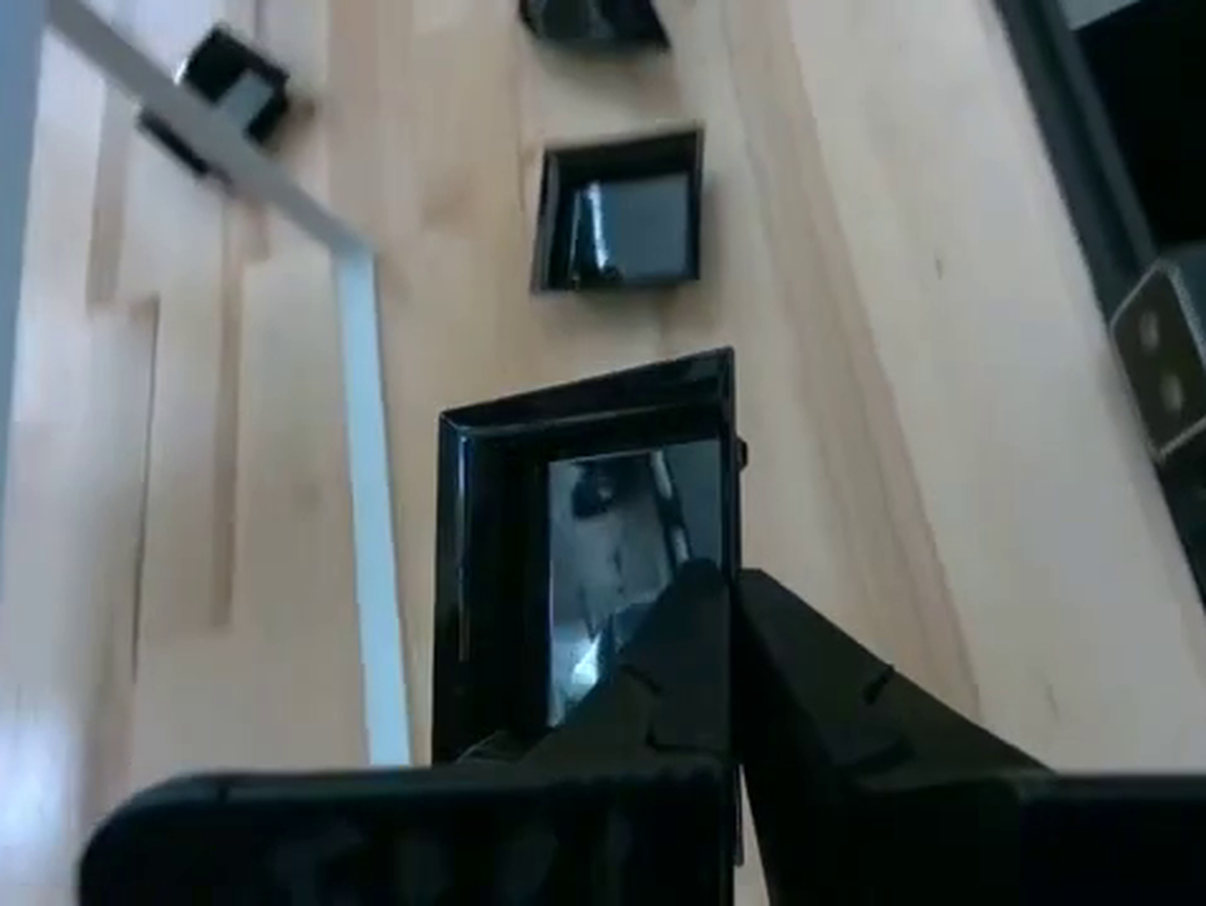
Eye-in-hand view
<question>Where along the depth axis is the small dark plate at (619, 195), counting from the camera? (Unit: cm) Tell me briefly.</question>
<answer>I'd estimate 30.8 cm.</answer>
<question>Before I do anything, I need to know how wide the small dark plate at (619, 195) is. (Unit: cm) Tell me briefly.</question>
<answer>roughly 6.0 cm</answer>
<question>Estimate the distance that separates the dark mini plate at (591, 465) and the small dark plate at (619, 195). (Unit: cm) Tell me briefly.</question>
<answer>Best guess: 20.3 cm.</answer>
